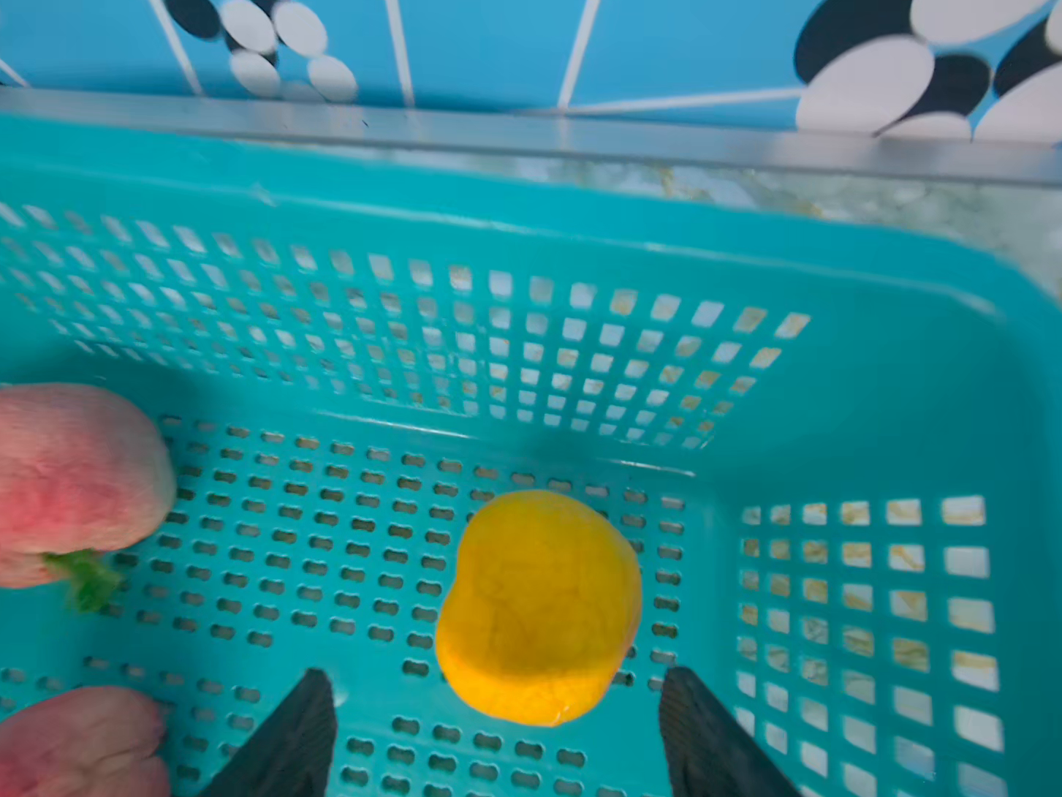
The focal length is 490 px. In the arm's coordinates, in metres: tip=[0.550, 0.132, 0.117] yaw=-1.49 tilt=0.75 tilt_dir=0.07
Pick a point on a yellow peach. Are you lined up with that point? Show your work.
Yellow peach: at (536, 607)
Going straight down, the gripper lands at: (486, 663)
Gap right in the picture ≈ 0.014 m
Gap up in the picture ≈ 0.013 m
Picture right, in the arm's axes = (cos(yaw), sin(yaw)) = (cos(-1.49), sin(-1.49)) = (0.081, -0.997)
Picture up, in the arm's axes = (-sin(yaw), cos(yaw)) = (0.997, 0.081)
Move = gap right × picture right + gap up × picture up = 0.014 × (0.081, -0.997) + 0.013 × (0.997, 0.081) = (0.014, -0.013) m
New position = tip + move = (0.550, 0.132) + (0.014, -0.013) = (0.564, 0.119) m
Distance to move = √(0.014² + (-0.013)²) = 0.019 m
Lined up (within 0.02 m)? 0.019 < 0.02, so yes
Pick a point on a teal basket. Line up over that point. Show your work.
Teal basket: at (438, 216)
Going straight down, the gripper lands at: (486, 663)
Gap right in the picture ≈ -0.011 m
Gap up in the picture ≈ 0.094 m
Picture right, in the arm's axes = (cos(yaw), sin(yaw)) = (cos(-1.49), sin(-1.49)) = (0.081, -0.997)
Picture up, in the arm's axes = (-sin(yaw), cos(yaw)) = (0.997, 0.081)
Move = gap right × picture right + gap up × picture up = -0.011 × (0.081, -0.997) + 0.094 × (0.997, 0.081) = (0.093, 0.019) m
New position = tip + move = (0.550, 0.132) + (0.093, 0.019) = (0.643, 0.151) m
Distance to move = √(0.093² + 0.019²) = 0.095 m
Lined up to begin with (within 0.02 m)? 0.095 ≥ 0.02, so no
